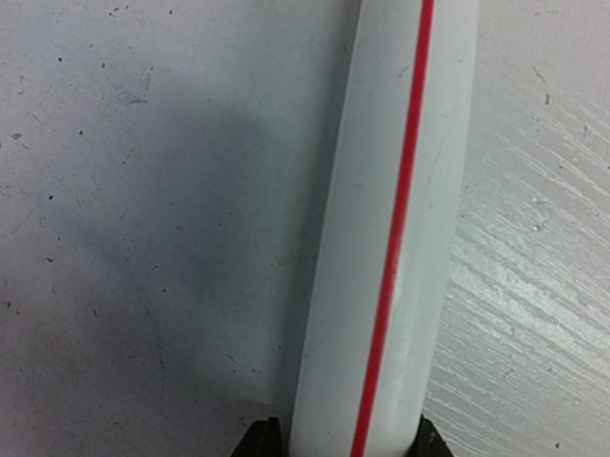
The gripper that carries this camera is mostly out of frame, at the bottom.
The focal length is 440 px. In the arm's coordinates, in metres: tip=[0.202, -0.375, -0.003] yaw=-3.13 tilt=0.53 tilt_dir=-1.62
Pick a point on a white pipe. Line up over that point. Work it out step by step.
White pipe: at (334, 395)
Spot straight below the gripper: (346, 435)
Gap right in the picture ~ -0.003 m
Gap up in the picture ~ 0.012 m
Picture right, in the arm's axes = (cos(yaw), sin(yaw)) = (cos(-3.13), sin(-3.13)) = (-1.000, -0.012)
Picture up, in the arm's axes = (-sin(yaw), cos(yaw)) = (0.012, -1.000)
Move = gap right * picture right + gap up * picture up = -0.003 * (-1.000, -0.012) + 0.012 * (0.012, -1.000) = (0.003, -0.012) m
New position = tip + move = (0.202, -0.375) + (0.003, -0.012) = (0.205, -0.387) m
Distance to move = sqrt(0.003**2 + (-0.012)**2) = 0.012 m
Lined up to begin with (within 0.02 m)? 0.012 < 0.02, so yes
